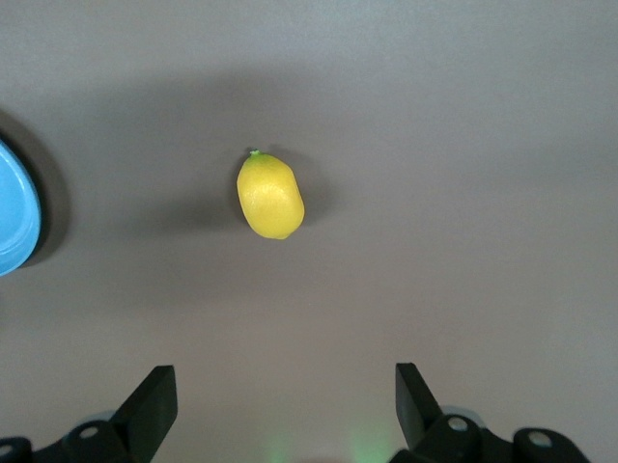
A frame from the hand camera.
Could you figure out which of the surface at [209, 34] and the surface at [237, 165] is farther away?
The surface at [237, 165]
Which sits in front relative to the camera, the surface at [146, 400] or the surface at [108, 175]?
The surface at [146, 400]
the depth at the surface at [568, 241] in inches?
Approximately 17.3 inches
How far would I have to move to get from the surface at [30, 385] to the surface at [146, 400] in a straight line in inches?
Approximately 21.5 inches
30 inches — is the surface at [30, 385] closer than that to the camera? (yes/no)
Yes
What's the range from the camera to the surface at [313, 164] in inches?
Approximately 15.4 inches
